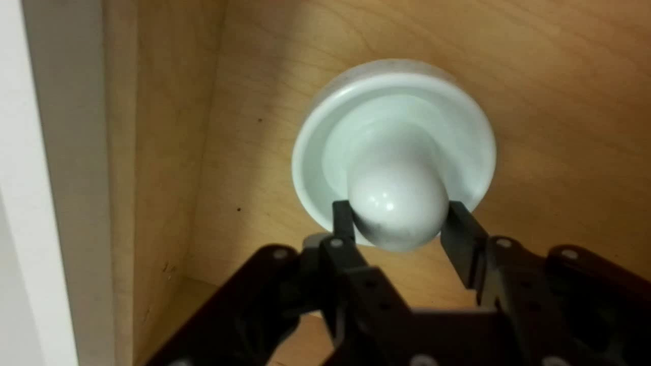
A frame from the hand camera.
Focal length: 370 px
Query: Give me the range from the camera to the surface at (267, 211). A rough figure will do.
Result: 290 millimeters.
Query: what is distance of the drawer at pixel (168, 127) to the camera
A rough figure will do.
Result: 184 millimeters.
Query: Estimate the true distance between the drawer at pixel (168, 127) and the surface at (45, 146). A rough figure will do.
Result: 66 millimeters.
